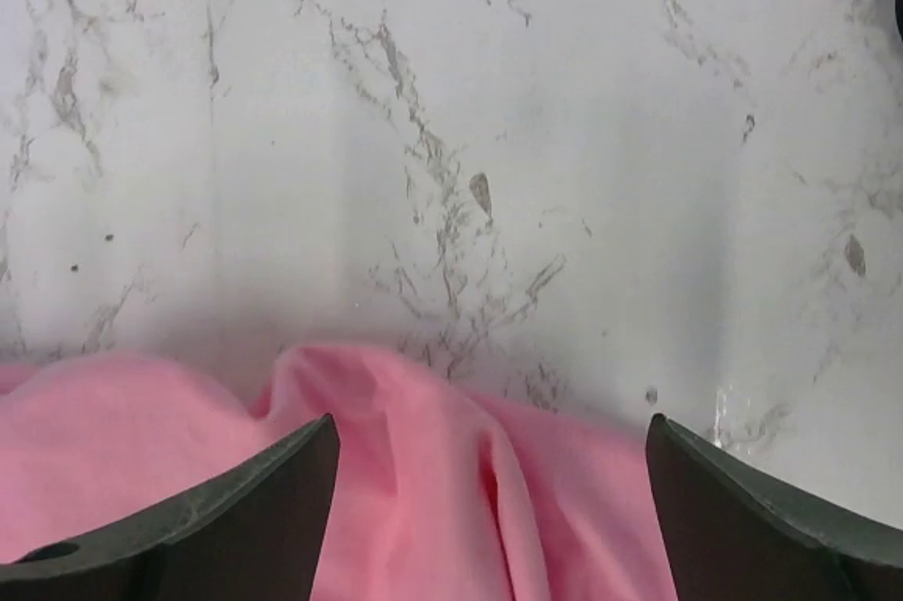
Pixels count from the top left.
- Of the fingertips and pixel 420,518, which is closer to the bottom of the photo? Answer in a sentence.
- Pixel 420,518 is nearer the bottom of the photo than the fingertips.
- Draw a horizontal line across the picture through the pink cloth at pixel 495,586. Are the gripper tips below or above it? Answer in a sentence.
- The gripper tips appear above the pink cloth at pixel 495,586 in the picture.
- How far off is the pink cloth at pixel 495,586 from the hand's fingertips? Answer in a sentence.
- It's 65 mm.
